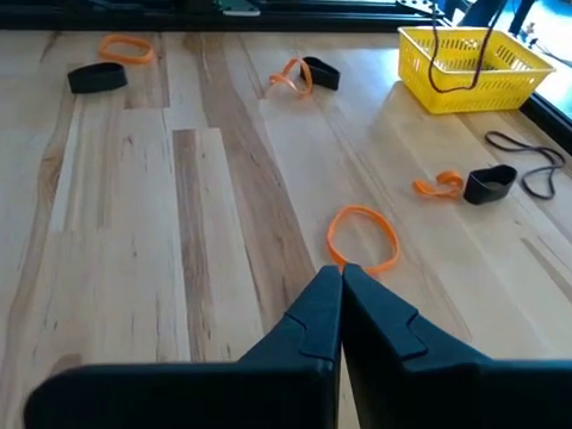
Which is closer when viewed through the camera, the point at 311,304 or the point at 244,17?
the point at 311,304

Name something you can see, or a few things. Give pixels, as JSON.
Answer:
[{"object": "orange band", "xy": [362, 234]}]

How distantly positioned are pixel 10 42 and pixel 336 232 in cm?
44.0

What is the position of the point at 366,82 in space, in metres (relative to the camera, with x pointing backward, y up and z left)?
(-0.466, 0.160, -0.099)

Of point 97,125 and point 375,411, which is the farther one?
point 97,125

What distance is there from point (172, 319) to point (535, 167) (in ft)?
1.21

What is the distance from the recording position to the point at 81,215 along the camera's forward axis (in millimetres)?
289

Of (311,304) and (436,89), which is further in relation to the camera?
(436,89)

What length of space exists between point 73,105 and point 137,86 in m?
0.07

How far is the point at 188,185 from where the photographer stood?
0.32 meters

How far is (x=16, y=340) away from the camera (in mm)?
223

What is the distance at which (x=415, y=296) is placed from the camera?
263mm

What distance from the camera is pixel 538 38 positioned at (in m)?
2.99

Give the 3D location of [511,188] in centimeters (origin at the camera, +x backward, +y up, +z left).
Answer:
(-35.2, 2.4, -21.3)

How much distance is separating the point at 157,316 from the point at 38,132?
22.1 centimetres

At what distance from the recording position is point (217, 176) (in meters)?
0.33

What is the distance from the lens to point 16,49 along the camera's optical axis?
0.44m

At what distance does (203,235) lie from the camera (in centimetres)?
28.5
